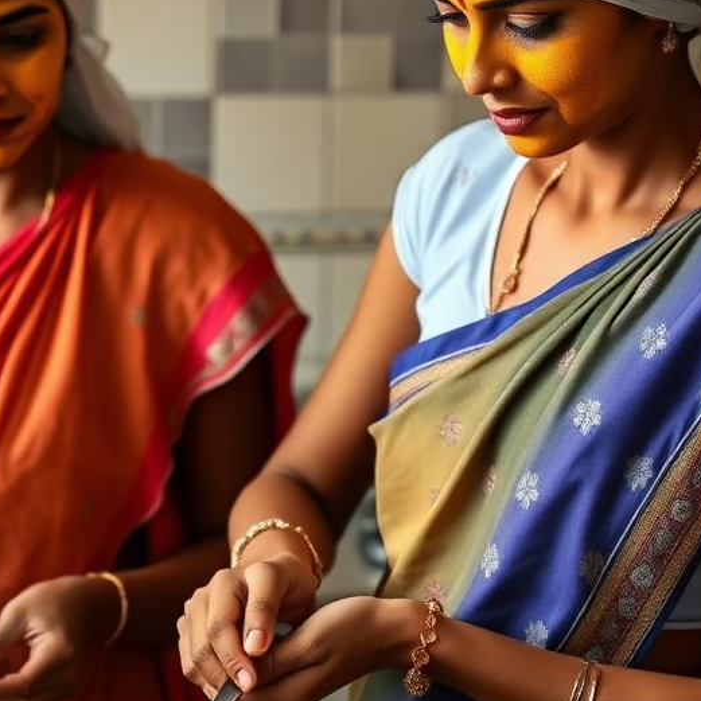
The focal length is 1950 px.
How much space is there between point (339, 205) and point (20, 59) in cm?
126

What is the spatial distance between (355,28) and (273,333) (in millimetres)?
1148

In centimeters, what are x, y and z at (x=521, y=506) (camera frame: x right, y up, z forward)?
(13, -12, 145)

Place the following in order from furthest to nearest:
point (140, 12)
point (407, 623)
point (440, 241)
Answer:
1. point (140, 12)
2. point (440, 241)
3. point (407, 623)

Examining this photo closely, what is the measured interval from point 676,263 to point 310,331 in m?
1.60

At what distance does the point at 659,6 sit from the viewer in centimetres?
138

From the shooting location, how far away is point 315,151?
292 cm

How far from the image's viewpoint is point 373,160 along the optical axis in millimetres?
2946

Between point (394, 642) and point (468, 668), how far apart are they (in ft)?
0.18

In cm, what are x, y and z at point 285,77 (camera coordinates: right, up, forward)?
(-10, 40, 289)

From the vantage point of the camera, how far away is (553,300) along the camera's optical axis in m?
1.48

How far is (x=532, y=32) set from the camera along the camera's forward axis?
4.54 feet

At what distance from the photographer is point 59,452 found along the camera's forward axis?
1.77m

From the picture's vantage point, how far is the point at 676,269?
1426mm

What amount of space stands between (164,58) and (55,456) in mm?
1187

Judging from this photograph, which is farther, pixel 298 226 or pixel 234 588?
pixel 298 226

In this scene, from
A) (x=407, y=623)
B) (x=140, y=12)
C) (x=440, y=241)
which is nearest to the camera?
(x=407, y=623)

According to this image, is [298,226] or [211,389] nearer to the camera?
[211,389]

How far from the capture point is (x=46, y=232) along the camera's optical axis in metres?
1.83

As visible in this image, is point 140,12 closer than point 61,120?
No

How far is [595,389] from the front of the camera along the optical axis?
4.71 feet

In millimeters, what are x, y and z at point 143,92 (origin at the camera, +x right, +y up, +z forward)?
(-303, 378, 2843)

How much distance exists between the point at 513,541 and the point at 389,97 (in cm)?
157
